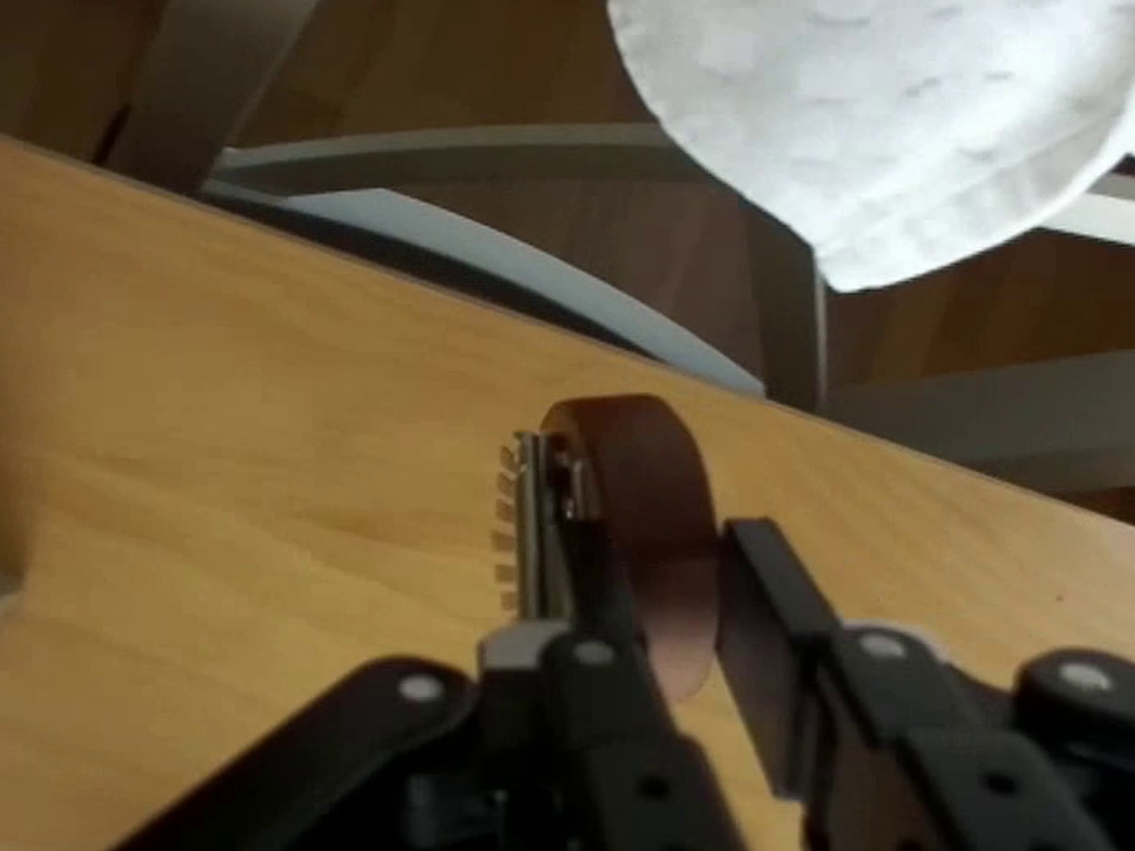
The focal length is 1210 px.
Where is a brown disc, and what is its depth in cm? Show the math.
Pixel: (619, 434)
Opposite edges: (602, 397), (714, 659)
Apparent size = sqrt((714 - 602)**2 + (659 - 397)**2) = 285 px
True size ~ 4.3 cm
Distance = focal length * true size / apparent size = 1210 * 4.3 / 285 = 18.3 cm
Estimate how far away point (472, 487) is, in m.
0.293
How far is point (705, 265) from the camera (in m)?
1.158
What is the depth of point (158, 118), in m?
0.319
